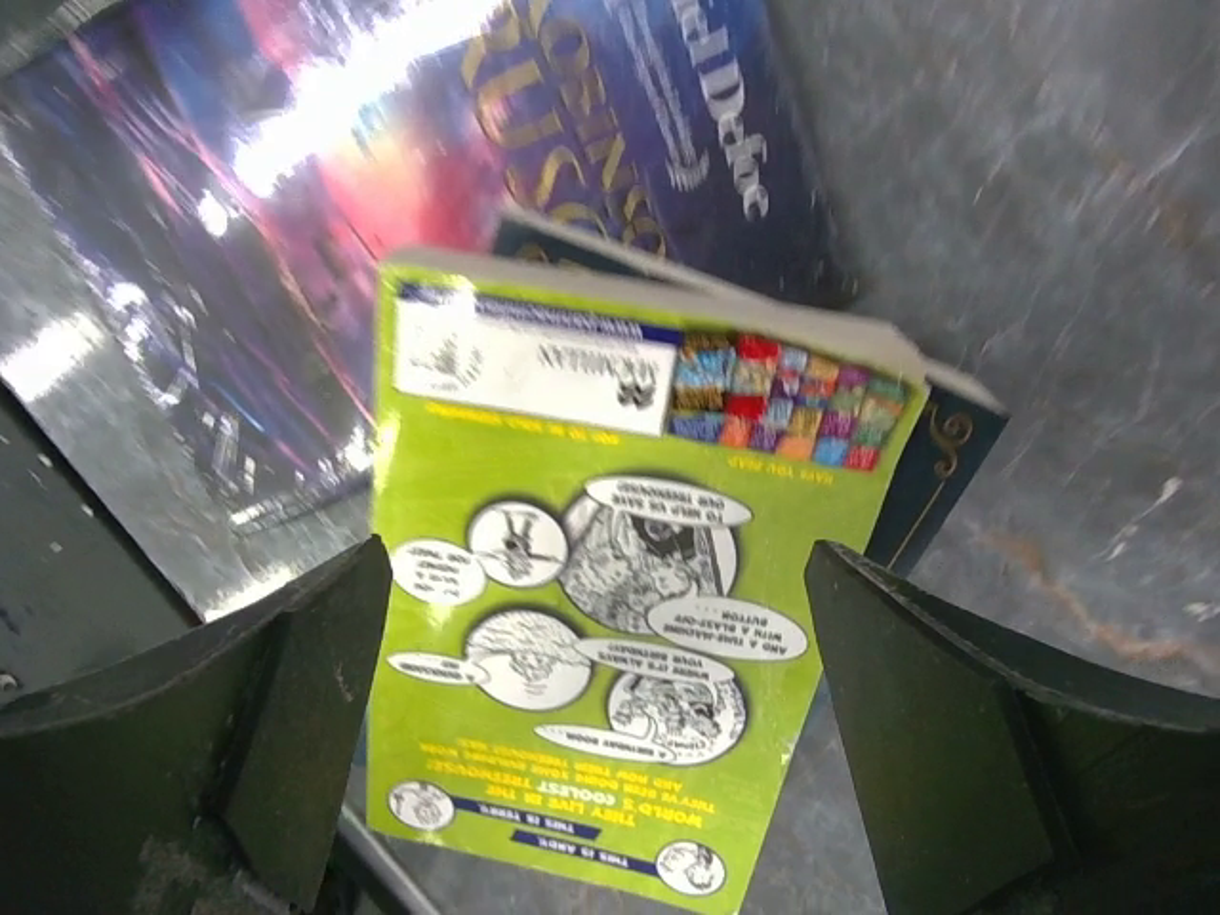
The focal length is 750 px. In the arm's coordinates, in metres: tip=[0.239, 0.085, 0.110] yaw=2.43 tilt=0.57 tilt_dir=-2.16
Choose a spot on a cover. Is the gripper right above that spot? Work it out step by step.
Cover: at (616, 466)
Where the gripper would land: (610, 492)
Error right in the image: about 0.002 m
Error up in the image: about 0.007 m
Image right, in the arm's axes = (cos(yaw), sin(yaw)) = (cos(2.43), sin(2.43)) = (-0.757, 0.653)
Image up, in the arm's axes = (-sin(yaw), cos(yaw)) = (-0.653, -0.757)
Move = error right * image right + error up * image up = 0.002 * (-0.757, 0.653) + 0.007 * (-0.653, -0.757) = (-0.006, -0.004) m
Target = tip + move = (0.239, 0.085) + (-0.006, -0.004) = (0.233, 0.081) m
Length of the move = sqrt((-0.006)^2 + (-0.004)^2) = 0.007 m
Lined up (within 0.02 m)? 0.007 < 0.02, so yes
